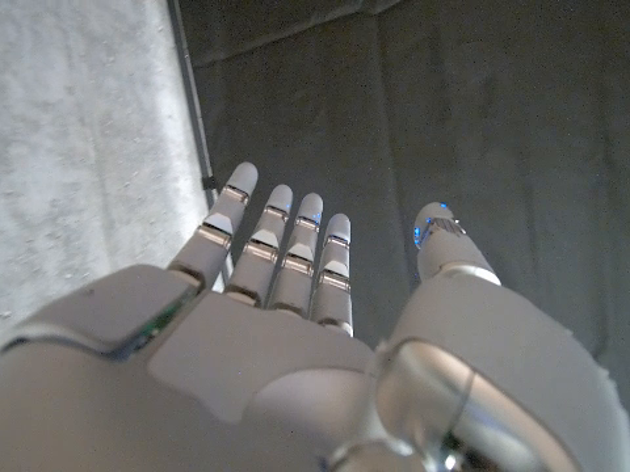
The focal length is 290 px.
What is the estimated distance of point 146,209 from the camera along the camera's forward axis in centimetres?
55.0

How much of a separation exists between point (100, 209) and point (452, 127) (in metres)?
0.584

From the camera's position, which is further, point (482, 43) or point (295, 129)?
point (295, 129)

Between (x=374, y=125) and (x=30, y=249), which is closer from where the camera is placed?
(x=30, y=249)

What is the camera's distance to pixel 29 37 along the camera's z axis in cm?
39.1

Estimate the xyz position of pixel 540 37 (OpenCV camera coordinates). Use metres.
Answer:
(0.331, -0.269, 0.445)

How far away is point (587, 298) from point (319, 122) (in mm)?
518

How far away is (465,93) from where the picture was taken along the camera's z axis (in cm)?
47.9

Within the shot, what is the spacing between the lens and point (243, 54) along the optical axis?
57.6 centimetres

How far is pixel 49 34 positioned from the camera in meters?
0.414

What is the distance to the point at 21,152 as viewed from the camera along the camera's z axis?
1.219 feet

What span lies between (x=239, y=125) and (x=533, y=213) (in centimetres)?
54.8

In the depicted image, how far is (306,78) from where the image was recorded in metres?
0.548

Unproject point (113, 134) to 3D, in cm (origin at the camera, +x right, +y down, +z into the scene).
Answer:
(-34.4, -16.0, 49.7)

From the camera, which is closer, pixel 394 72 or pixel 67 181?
pixel 67 181

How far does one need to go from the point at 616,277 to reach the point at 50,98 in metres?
0.865

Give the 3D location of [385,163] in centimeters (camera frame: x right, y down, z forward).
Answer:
(12.5, -11.9, 52.8)

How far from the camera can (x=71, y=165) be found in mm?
428

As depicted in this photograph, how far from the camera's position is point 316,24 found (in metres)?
0.529

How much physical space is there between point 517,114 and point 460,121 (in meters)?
0.080

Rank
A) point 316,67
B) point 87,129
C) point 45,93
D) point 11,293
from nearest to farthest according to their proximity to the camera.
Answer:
point 11,293 < point 45,93 < point 87,129 < point 316,67

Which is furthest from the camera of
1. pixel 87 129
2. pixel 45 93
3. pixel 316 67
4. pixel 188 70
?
pixel 188 70

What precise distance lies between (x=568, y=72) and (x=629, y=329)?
373mm
